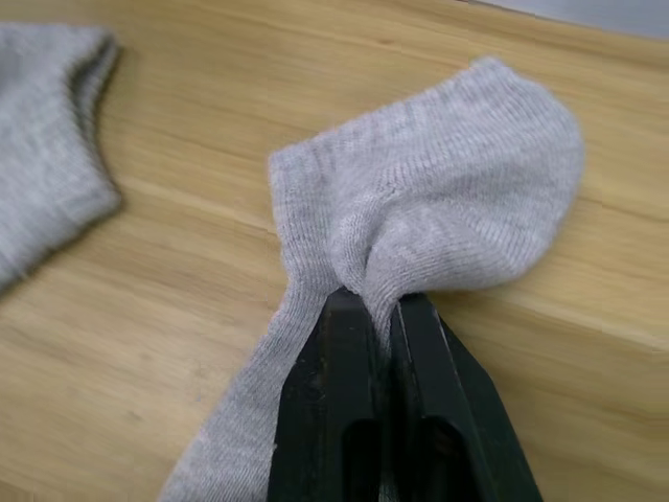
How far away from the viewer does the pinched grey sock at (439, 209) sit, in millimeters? Approximately 89 millimeters
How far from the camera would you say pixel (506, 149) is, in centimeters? Approximately 8.9 centimeters
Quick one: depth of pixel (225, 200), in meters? Approximately 0.119 meters
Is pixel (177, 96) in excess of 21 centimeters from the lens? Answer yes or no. No
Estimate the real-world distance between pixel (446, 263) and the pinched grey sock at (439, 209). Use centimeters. Approximately 1.3 centimeters
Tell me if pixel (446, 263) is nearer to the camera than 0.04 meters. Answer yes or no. No
